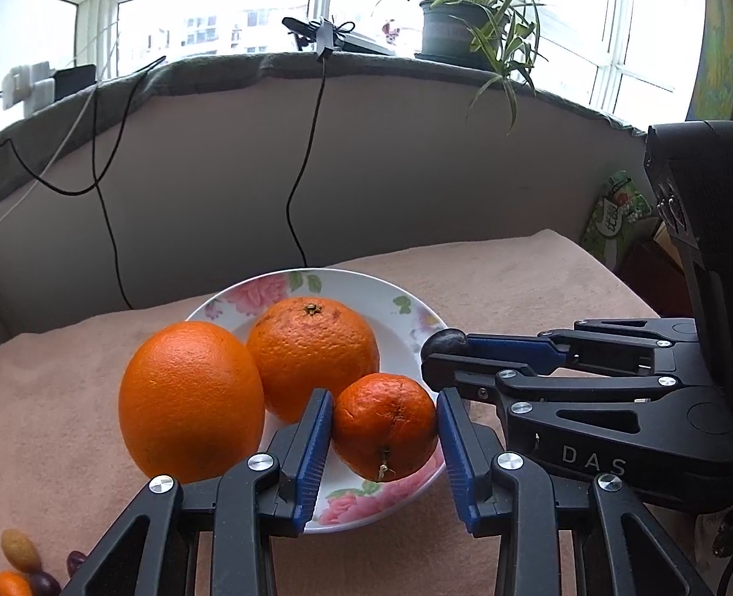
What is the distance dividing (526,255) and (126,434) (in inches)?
15.24

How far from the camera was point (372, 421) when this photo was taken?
107 millimetres

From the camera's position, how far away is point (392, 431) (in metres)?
0.106

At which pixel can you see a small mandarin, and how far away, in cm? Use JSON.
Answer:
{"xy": [385, 426], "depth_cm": 10.6}

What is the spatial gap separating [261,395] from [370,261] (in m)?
0.205

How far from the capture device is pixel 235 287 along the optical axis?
227mm

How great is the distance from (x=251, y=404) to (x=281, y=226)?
319mm

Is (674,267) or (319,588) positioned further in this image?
(674,267)

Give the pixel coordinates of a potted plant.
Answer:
[458, 25]

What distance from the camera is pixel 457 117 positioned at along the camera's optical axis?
410 mm

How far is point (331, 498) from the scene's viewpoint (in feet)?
0.440

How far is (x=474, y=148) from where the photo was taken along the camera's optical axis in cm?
45.3

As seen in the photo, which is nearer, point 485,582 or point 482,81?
point 485,582

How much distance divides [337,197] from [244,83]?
185 mm

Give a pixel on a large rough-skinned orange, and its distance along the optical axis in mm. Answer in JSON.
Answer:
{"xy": [312, 354], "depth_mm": 152}

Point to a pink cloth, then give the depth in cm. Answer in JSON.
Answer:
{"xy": [530, 285], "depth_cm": 30.8}

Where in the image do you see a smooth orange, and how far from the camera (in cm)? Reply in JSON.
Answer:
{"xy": [190, 402], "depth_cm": 10.2}

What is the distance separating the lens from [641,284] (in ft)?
1.975

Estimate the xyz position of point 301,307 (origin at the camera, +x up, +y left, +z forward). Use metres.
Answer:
(-0.005, 0.034, 0.173)

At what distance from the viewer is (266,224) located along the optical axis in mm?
397

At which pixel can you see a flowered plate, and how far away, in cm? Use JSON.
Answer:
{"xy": [303, 280], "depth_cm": 24.5}

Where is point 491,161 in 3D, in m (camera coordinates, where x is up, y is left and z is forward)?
(0.217, -0.193, 0.479)

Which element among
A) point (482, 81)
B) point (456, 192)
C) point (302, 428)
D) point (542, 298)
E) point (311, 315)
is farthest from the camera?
point (456, 192)
